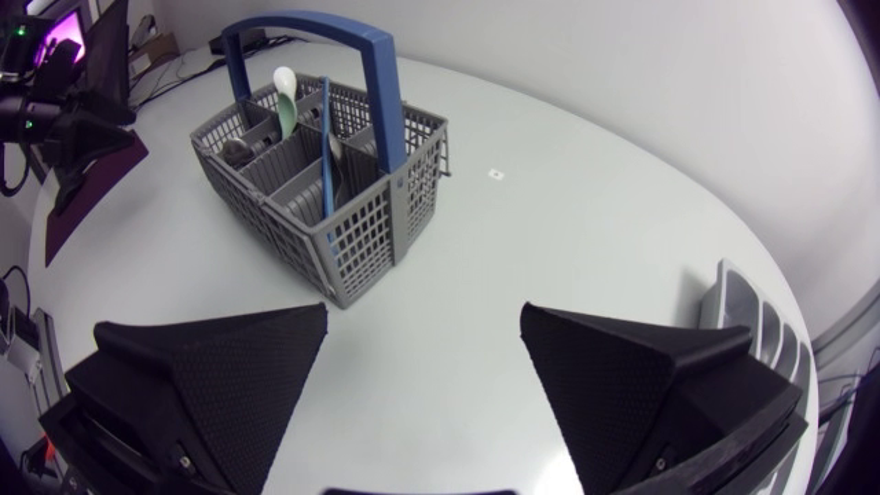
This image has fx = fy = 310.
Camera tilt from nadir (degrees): 36°
